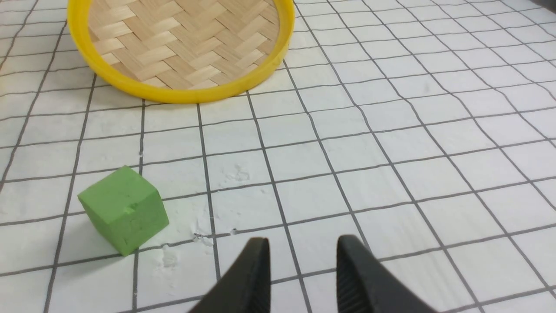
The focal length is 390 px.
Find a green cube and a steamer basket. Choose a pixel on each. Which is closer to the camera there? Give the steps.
Green cube: at (120, 201), depth ≈ 23.2 cm
Steamer basket: at (180, 51), depth ≈ 40.3 cm
Comparison: 23.2 < 40.3
Answer: green cube
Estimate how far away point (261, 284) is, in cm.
9.5
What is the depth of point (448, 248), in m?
0.26
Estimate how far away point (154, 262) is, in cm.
24.3
